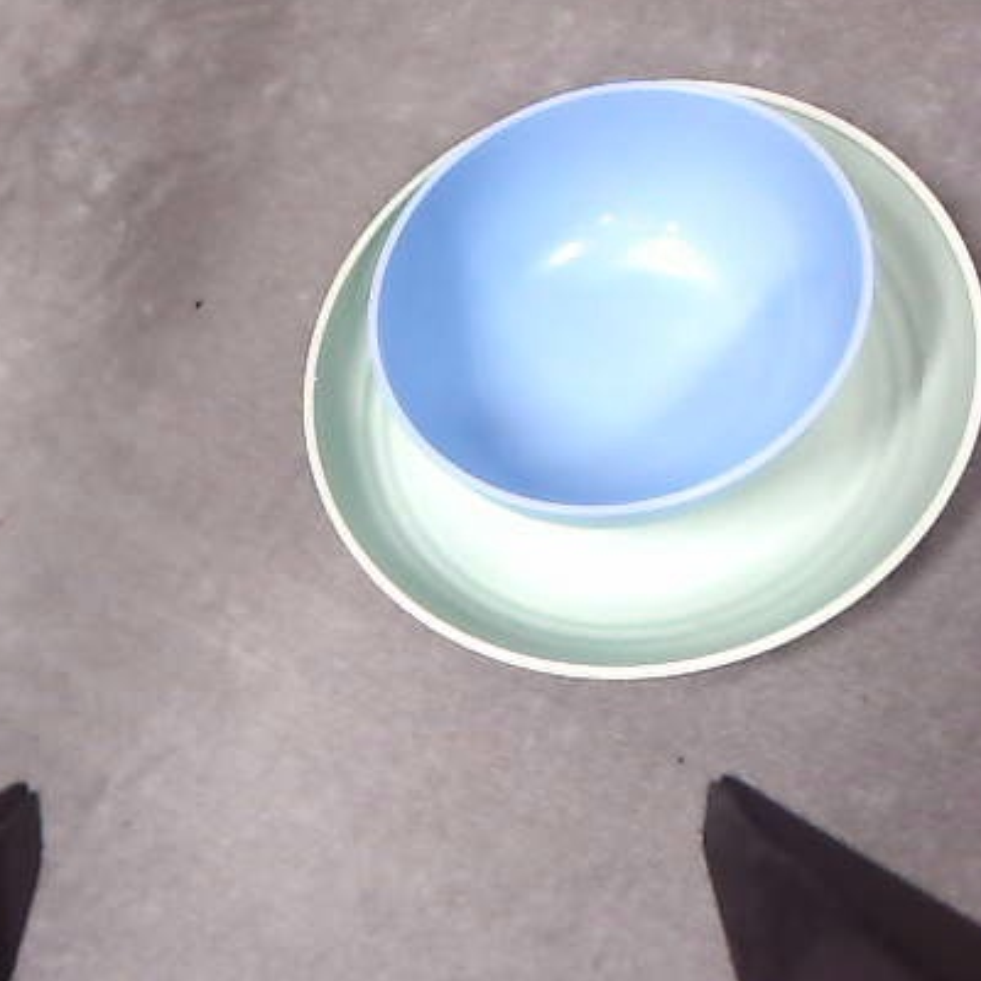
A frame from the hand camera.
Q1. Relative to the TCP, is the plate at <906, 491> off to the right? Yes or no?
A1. Yes

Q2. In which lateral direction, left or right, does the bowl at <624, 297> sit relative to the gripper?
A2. Right

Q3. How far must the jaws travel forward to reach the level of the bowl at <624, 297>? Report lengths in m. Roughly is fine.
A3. 0.27m

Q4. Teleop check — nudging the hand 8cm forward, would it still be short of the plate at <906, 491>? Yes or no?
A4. Yes

